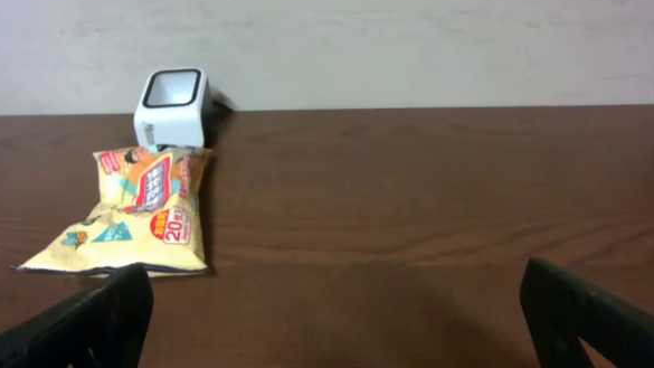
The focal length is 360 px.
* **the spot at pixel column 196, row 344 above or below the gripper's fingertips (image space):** below
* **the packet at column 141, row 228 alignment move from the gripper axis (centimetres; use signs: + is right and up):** -15.8, -10.1
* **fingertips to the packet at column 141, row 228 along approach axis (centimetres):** 17.7
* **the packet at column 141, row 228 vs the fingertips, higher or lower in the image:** higher
